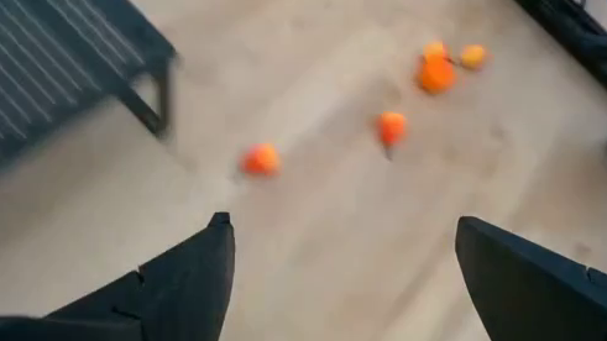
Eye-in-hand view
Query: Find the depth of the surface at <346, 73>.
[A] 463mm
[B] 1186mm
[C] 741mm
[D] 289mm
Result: [A] 463mm
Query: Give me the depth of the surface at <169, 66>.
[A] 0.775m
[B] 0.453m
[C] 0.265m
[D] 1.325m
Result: [C] 0.265m
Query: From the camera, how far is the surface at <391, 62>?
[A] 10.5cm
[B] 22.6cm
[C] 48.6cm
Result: [C] 48.6cm
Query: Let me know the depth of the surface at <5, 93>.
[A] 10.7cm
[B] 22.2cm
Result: [B] 22.2cm
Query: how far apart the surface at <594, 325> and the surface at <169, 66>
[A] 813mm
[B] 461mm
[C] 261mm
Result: [C] 261mm
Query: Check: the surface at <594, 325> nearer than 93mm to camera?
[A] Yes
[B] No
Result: [A] Yes
